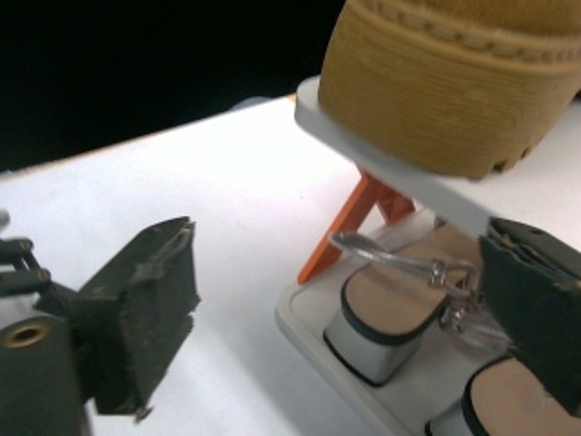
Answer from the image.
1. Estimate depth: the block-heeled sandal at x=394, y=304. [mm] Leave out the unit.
233
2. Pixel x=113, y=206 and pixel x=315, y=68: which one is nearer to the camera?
pixel x=113, y=206
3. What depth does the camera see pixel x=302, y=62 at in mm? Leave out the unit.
1412
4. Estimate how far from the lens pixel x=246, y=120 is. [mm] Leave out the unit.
495
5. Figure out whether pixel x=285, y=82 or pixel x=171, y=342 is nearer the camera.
pixel x=171, y=342
